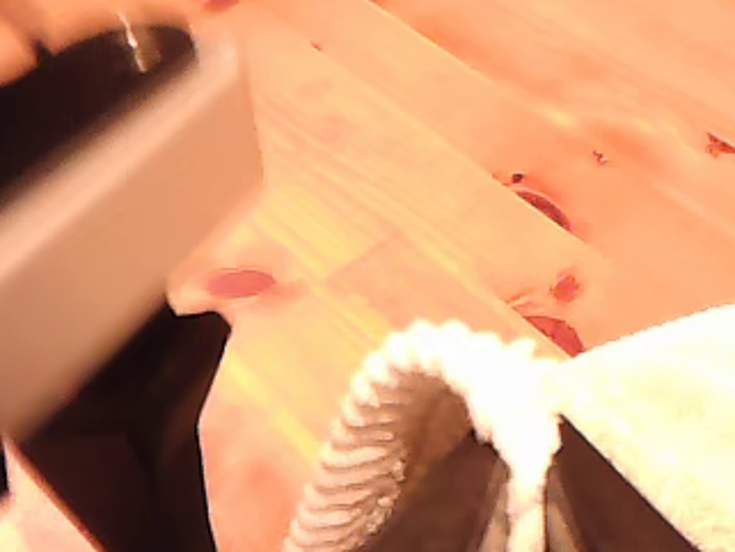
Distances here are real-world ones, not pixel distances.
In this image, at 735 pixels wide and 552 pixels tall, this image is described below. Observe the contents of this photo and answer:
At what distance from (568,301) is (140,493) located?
0.228 metres

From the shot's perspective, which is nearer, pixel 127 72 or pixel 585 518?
pixel 585 518

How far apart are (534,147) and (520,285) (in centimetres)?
8.6

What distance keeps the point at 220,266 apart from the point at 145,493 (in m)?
0.224

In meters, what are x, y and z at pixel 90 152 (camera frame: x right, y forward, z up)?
(-0.034, 0.133, 0.015)

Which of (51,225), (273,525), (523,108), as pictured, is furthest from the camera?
(523,108)

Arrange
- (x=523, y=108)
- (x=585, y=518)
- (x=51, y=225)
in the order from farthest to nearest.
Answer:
1. (x=523, y=108)
2. (x=51, y=225)
3. (x=585, y=518)

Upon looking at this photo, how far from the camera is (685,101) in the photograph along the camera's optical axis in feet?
1.628

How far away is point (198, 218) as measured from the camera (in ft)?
0.496

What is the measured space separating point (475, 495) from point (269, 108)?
0.439 metres

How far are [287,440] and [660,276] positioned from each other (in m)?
0.166

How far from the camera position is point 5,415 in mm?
135

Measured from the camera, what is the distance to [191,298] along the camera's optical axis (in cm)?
45.0

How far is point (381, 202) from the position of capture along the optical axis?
47.6 centimetres

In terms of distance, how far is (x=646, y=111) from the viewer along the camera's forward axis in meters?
0.494

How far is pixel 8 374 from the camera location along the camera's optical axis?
0.132 metres

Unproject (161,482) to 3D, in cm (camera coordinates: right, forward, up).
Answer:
(-4.5, 24.1, -4.5)

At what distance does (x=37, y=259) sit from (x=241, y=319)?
31.2cm

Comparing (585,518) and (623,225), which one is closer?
(585,518)

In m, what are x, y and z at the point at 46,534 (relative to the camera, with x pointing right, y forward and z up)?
(-0.109, 0.384, -0.089)

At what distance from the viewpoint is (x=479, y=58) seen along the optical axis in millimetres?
536

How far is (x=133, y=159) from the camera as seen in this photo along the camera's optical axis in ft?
0.449

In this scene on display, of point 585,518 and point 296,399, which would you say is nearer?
point 585,518
